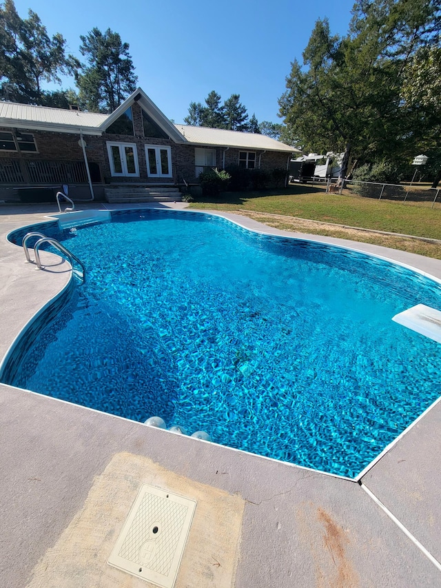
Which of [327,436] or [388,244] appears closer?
[327,436]

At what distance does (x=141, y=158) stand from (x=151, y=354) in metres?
16.5

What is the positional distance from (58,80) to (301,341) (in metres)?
46.8

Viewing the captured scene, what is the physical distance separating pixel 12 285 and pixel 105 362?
2.55 metres

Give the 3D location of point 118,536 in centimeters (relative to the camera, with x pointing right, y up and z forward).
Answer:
(-65, -155, 162)

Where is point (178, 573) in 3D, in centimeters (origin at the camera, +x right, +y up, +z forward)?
(-24, -163, 149)

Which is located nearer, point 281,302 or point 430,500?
point 430,500

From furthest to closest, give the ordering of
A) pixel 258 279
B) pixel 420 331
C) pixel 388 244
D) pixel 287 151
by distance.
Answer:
pixel 287 151 → pixel 388 244 → pixel 258 279 → pixel 420 331

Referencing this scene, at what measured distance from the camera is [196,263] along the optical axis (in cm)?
805

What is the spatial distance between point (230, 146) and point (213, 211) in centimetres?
849

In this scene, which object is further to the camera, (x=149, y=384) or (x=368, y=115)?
(x=368, y=115)

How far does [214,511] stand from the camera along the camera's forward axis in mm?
1777

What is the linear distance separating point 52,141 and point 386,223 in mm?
18538

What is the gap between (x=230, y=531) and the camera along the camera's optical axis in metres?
1.68

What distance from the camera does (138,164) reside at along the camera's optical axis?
55.4ft

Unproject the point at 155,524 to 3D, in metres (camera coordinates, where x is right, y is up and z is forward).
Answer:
(-0.43, -1.53, 1.69)

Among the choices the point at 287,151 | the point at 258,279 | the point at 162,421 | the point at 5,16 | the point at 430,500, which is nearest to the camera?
the point at 430,500

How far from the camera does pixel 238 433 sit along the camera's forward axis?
321 cm

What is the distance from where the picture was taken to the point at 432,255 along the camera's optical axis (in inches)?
307

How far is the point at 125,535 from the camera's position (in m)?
1.63

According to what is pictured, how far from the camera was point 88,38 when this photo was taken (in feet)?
112

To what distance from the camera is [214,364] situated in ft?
13.8

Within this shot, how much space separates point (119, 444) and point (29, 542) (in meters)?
0.72
